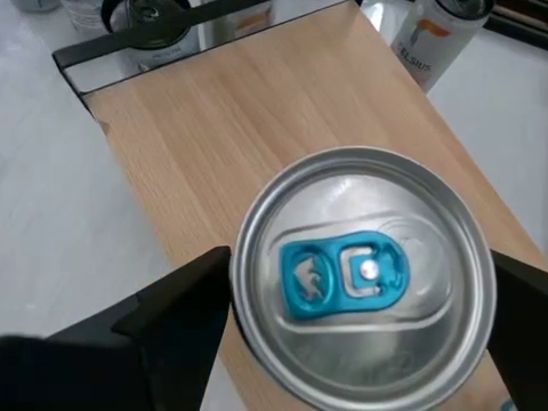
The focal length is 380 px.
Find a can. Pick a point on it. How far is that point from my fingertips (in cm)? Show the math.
Where the fingertips would meet: at (346, 267), depth ≈ 10.9 cm
Can: at (363, 268), depth ≈ 8.7 cm
Ahead = object depth - fingertip depth = 8.7 - 10.9 = -2.2 cm
Right of the fingertips ≈ 0.2 cm
Down from the fingertips ≈ -0.3 cm
Distance = √(ahead² + right² + down²) = √((-2.2)² + 0.2² + (-0.3)²) = 2.2 cm
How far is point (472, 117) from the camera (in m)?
0.443
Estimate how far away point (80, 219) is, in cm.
33.1
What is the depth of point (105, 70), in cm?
20.6
